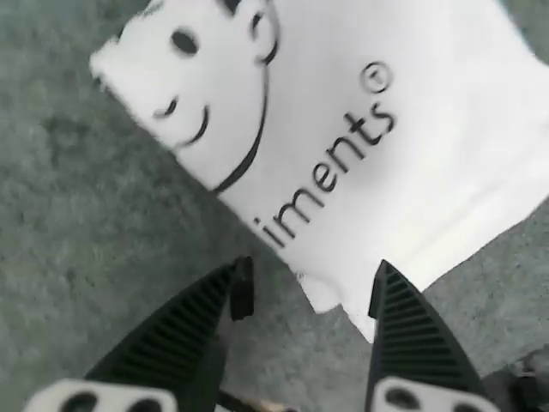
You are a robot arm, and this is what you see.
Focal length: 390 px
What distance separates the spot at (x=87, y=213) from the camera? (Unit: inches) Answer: 8 inches.
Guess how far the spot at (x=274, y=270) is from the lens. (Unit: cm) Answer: 22 centimeters.
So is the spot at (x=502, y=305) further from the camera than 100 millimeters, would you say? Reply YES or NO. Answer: YES.
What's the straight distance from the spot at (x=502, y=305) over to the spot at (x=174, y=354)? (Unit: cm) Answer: 22 centimeters.
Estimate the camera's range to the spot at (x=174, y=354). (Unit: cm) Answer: 9 centimeters.
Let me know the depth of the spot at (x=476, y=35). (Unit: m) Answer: 0.15 meters.
